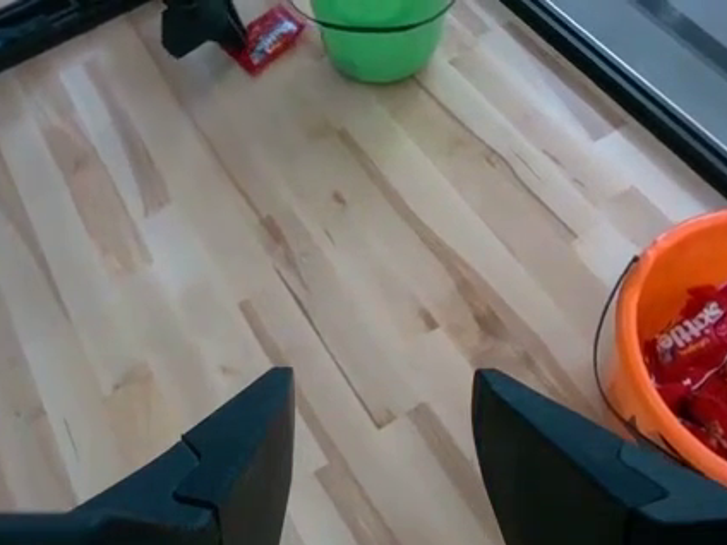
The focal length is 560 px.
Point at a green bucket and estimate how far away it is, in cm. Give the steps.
Location: (379, 33)
Endpoints: (324, 41), (438, 41)
Size in the image = 438 - 324 = 114 px
Real size ≈ 10.6 cm
Depth = focal length × real size / size in the image = 560 × 10.6 / 114 = 52.1 cm
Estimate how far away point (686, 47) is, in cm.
164.0
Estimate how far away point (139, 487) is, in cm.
6.2
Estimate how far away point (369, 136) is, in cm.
53.9
